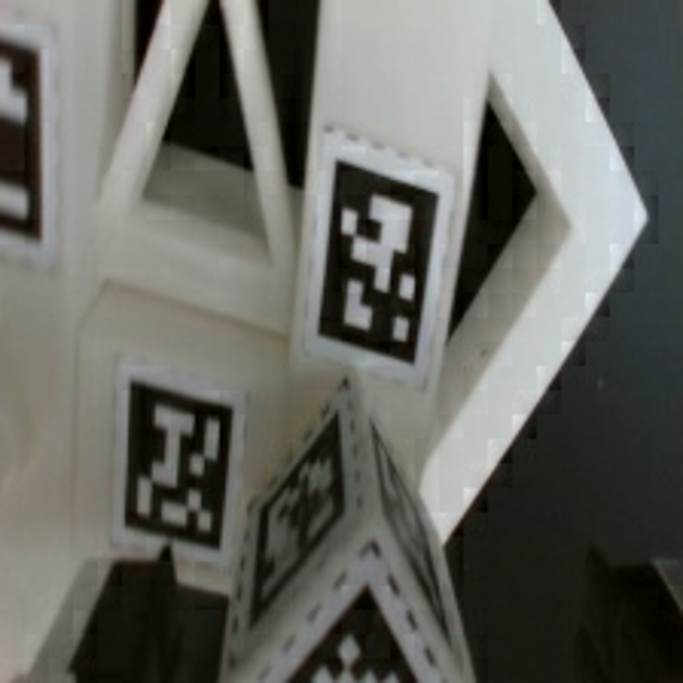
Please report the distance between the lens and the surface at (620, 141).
around 18.8 centimeters
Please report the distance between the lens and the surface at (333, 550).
around 7.1 centimeters
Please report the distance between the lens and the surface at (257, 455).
around 9.9 centimeters
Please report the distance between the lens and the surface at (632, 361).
around 20.9 centimeters
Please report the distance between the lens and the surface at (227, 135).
around 18.0 centimeters
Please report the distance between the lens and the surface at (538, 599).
around 23.4 centimeters
